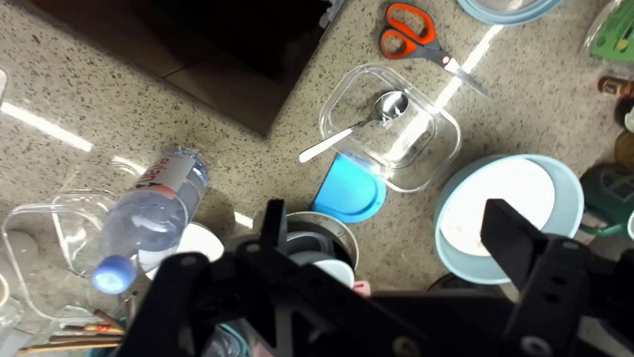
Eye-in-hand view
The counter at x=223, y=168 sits 55 cm from the camera.
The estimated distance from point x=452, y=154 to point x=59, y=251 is 64 cm.
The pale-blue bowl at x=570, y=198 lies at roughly 54 cm from the camera.
